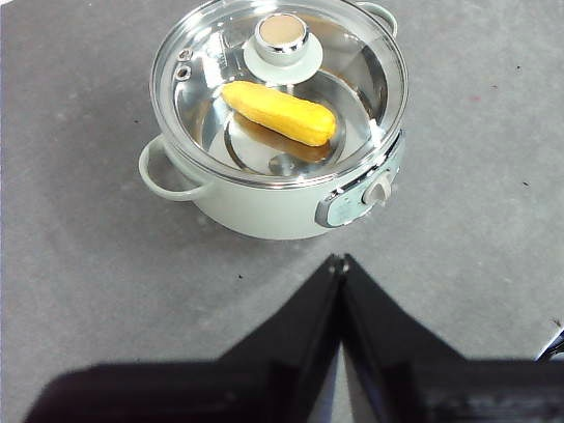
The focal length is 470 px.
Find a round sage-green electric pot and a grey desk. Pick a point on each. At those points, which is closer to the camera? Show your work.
Round sage-green electric pot: at (272, 208), depth ≈ 42.2 cm
Grey desk: at (518, 81), depth ≈ 63.8 cm
Compare the depths: 42.2 < 63.8
Answer: round sage-green electric pot
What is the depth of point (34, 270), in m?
0.482
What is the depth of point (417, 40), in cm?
66.5
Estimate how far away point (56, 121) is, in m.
0.572
